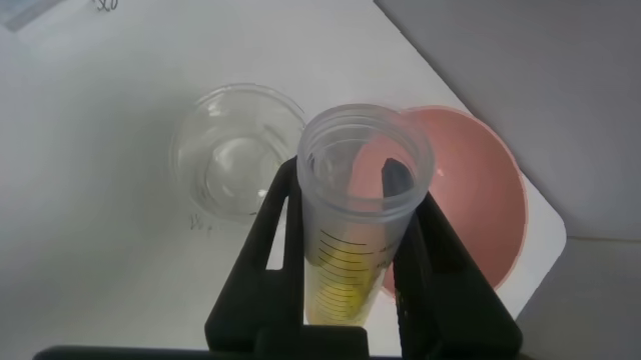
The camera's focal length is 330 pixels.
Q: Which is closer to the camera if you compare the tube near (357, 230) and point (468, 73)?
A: the tube near (357, 230)
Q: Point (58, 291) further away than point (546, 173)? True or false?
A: false
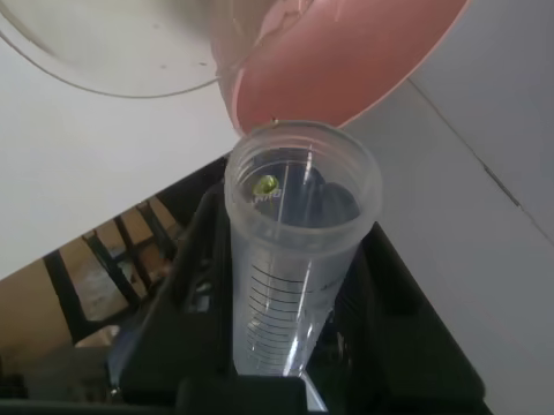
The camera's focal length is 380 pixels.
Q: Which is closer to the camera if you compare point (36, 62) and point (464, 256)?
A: point (36, 62)
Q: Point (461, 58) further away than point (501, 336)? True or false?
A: false
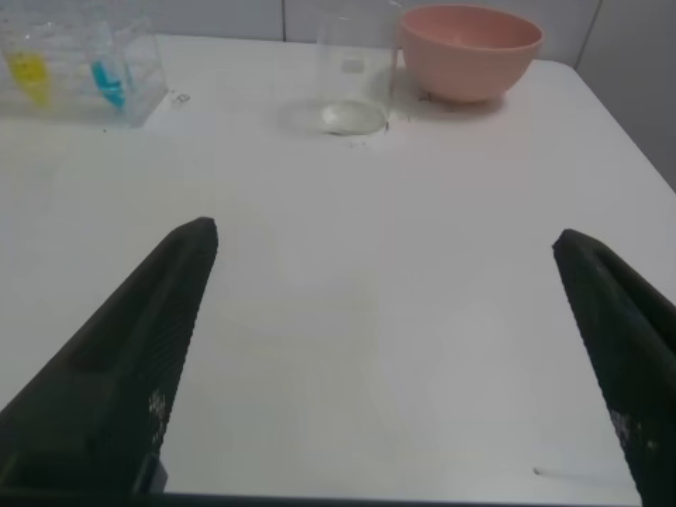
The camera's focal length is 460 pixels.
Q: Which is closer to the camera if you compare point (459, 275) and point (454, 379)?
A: point (454, 379)
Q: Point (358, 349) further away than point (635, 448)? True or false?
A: true
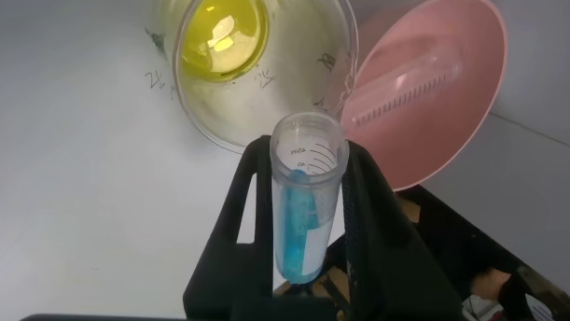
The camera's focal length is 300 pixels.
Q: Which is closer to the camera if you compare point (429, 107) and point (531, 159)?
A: point (429, 107)
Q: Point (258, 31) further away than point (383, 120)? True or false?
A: false
